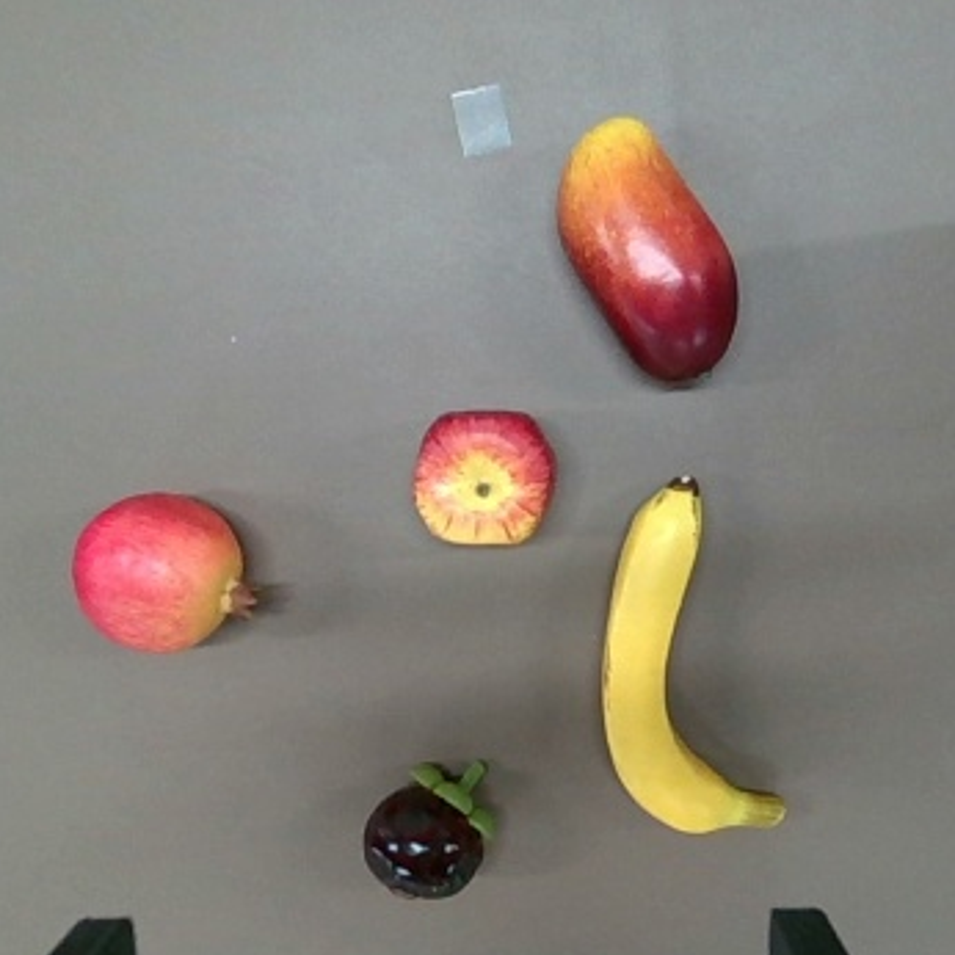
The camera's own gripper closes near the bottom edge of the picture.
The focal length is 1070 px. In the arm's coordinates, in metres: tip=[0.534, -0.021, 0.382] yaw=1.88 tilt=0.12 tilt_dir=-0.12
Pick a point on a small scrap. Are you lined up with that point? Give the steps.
Small scrap: pixel (476, 120)
Spot straight below the gripper: (542, 523)
Error right in the image ≈ -0.030 m
Error up in the image ≈ 0.187 m
Image right, in the arm's axes = (cos(yaw), sin(yaw)) = (cos(1.88), sin(1.88)) = (-0.304, 0.953)
Image up, in the arm's axes = (-sin(yaw), cos(yaw)) = (-0.953, -0.304)
Move = error right * image right + error up * image up = -0.030 * (-0.304, 0.953) + 0.187 * (-0.953, -0.304) = (-0.169, -0.085) m
Goal = tip + move = (0.534, -0.021) + (-0.169, -0.085) = (0.365, -0.106) m
Length of the move = sqrt((-0.169)^2 + (-0.085)^2) = 0.189 m
Lined up (within 0.02 m)? 0.189 >= 0.02, so no
